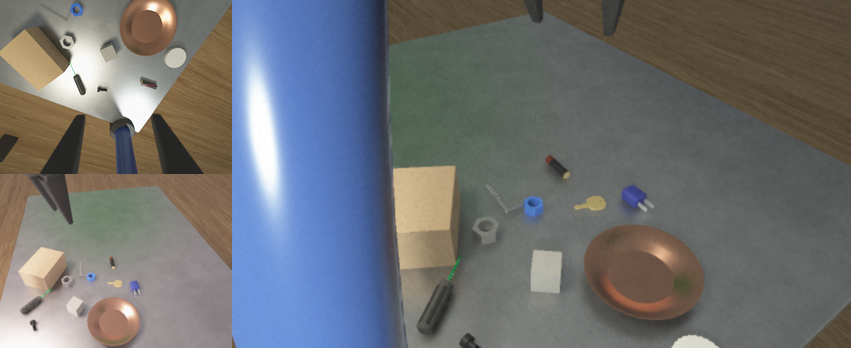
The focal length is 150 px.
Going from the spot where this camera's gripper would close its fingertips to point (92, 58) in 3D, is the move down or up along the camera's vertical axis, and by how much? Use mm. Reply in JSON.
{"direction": "up", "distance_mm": 104}

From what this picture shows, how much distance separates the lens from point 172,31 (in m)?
0.372

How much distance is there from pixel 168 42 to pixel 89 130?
136.4cm

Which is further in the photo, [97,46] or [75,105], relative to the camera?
[75,105]

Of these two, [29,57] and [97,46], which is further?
[97,46]

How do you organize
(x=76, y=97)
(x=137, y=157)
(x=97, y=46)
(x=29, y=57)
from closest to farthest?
(x=29, y=57) < (x=97, y=46) < (x=76, y=97) < (x=137, y=157)

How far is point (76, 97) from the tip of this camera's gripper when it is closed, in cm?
36.4

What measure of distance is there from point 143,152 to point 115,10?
1.702 m

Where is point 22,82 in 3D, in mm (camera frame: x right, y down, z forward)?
(-275, -12, 433)

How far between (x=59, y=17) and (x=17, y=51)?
12.5cm

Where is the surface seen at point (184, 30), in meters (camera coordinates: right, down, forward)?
(0.181, -0.149, 0.389)

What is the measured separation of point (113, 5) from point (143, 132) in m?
1.441

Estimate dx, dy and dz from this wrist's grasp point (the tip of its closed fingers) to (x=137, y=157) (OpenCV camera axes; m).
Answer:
(0.256, 0.818, 1.643)

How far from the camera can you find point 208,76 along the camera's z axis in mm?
1330

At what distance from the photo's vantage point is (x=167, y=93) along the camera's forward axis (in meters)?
1.388

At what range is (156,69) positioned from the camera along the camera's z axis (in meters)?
0.435

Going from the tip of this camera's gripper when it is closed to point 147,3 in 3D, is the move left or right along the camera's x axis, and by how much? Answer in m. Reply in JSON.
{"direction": "right", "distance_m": 0.072}

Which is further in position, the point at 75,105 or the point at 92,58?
the point at 75,105

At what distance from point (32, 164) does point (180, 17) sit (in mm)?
2075

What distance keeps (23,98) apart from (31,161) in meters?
0.862

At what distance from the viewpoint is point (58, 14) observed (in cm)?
35.9

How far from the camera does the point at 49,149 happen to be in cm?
164.2

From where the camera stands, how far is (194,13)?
0.372 meters

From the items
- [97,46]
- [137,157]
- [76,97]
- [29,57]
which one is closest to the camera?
[29,57]

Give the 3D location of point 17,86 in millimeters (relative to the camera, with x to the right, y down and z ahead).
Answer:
(-292, -3, 437)

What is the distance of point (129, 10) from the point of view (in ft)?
1.141

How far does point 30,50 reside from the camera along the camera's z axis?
33.0 centimetres
